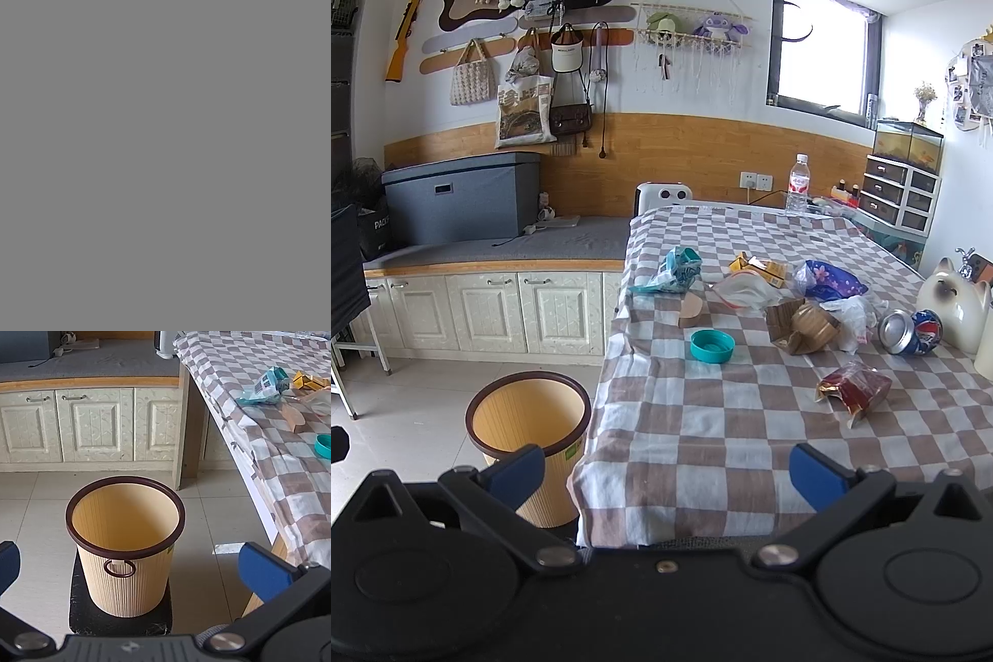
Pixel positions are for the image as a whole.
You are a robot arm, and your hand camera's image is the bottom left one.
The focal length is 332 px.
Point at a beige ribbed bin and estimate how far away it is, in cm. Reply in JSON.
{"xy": [126, 556], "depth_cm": 58.1}
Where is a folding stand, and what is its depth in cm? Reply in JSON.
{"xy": [120, 623], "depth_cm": 73.1}
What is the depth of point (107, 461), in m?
1.628
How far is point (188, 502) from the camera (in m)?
1.466
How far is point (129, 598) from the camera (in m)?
0.689
